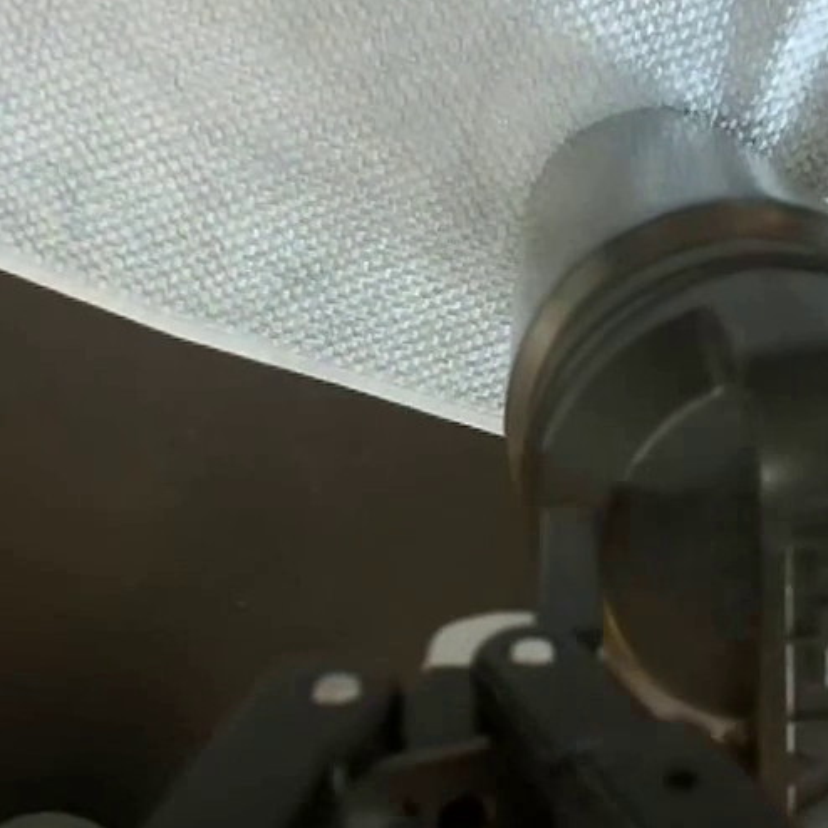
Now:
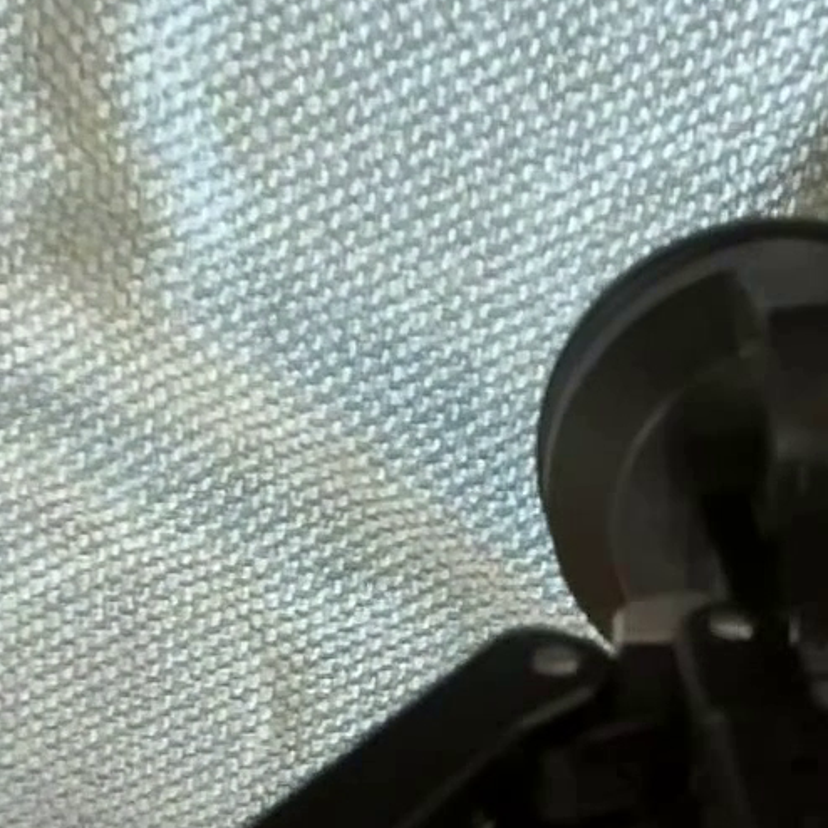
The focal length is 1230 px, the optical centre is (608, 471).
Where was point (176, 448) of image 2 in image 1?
out of view
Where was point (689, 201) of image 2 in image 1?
out of view
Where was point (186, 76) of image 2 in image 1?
out of view
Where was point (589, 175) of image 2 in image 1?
out of view
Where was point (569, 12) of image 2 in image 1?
out of view
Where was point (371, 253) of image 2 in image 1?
out of view
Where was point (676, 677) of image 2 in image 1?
on the gripper
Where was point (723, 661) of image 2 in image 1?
on the gripper
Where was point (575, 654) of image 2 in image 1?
on the gripper
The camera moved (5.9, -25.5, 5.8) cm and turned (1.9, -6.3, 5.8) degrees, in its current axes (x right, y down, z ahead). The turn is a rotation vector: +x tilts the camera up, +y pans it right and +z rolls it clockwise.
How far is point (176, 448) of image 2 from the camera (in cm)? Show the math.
Same point in image 1: out of view, so can't triangulate
Depth ≈ 28.7 cm
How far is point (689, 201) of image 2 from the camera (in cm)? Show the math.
Same point in image 1: out of view, so can't triangulate
Depth ≈ 26.7 cm
